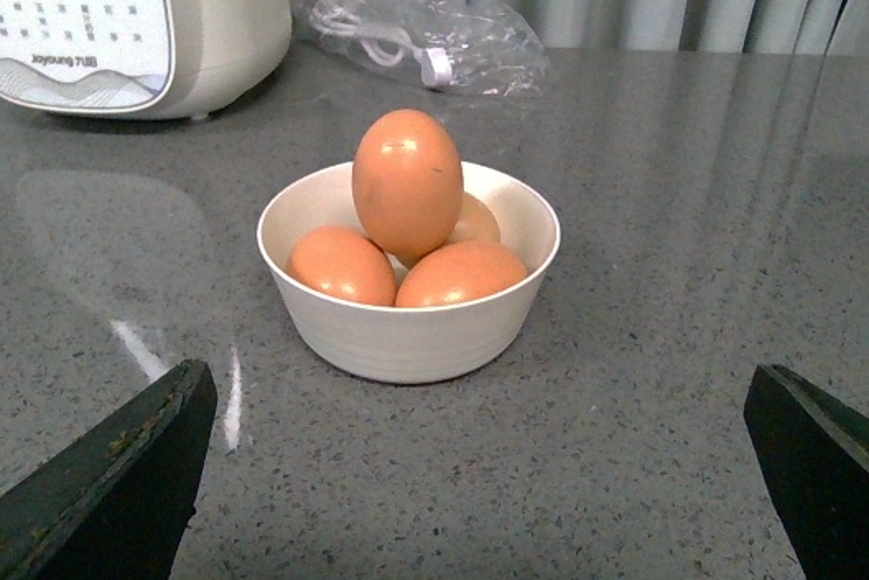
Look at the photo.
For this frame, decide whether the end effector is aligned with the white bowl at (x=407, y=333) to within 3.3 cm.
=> no
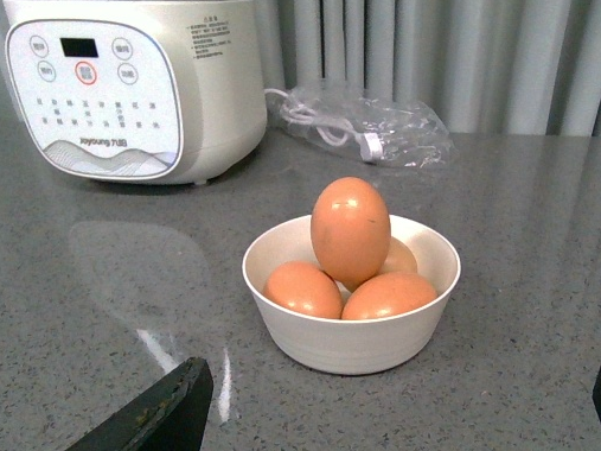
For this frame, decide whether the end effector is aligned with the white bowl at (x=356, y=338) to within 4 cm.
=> no
